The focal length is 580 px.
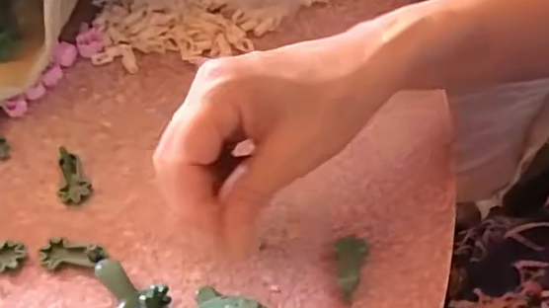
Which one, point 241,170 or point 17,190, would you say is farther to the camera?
point 17,190

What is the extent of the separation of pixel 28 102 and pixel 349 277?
26.3 cm

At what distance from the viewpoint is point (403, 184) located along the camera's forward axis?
35.9 centimetres

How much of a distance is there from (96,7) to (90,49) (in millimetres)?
60

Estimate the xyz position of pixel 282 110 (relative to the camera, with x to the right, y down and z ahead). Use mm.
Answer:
(4, -19, 257)

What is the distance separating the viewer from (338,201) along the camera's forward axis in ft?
1.154

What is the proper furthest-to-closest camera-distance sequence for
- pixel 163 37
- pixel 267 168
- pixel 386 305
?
1. pixel 163 37
2. pixel 386 305
3. pixel 267 168

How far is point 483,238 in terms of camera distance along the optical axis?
0.424 metres

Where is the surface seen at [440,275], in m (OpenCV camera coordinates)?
(0.091, 0.067, 0.318)

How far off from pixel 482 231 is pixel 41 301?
0.307m

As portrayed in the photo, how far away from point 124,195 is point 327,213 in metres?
0.126

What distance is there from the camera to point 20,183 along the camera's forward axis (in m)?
0.371

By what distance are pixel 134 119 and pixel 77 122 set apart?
40mm

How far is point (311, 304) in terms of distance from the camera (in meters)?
0.310

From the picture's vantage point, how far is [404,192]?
355 millimetres

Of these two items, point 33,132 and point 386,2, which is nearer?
point 33,132

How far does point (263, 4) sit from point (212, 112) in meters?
0.234

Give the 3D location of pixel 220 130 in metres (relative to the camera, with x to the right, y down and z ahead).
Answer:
(-0.024, -0.010, 0.254)

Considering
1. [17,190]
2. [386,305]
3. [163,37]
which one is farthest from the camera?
[163,37]

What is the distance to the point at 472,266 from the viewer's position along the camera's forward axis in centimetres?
40.6

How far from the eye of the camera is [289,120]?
0.259m

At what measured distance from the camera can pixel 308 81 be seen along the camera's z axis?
25.7 cm
